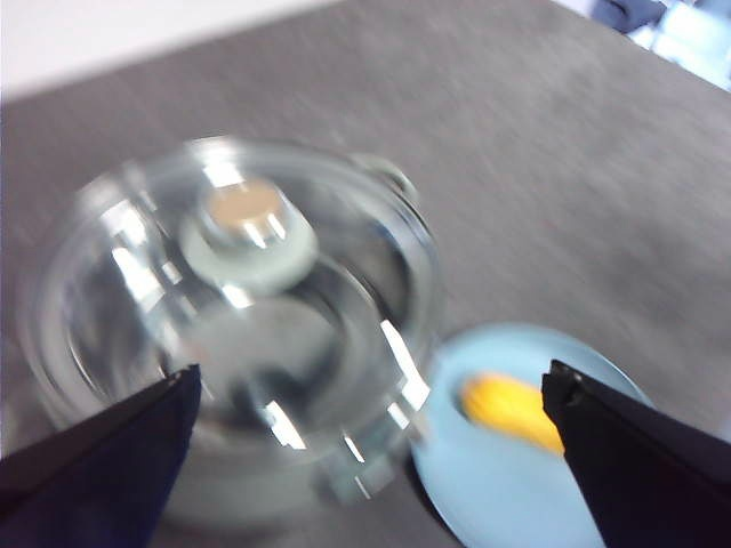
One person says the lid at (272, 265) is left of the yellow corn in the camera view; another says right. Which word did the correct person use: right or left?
left
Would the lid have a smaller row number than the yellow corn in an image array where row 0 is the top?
yes
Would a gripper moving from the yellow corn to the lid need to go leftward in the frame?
yes
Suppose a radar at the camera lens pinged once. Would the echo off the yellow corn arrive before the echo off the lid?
yes
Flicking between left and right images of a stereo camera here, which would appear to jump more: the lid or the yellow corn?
the yellow corn
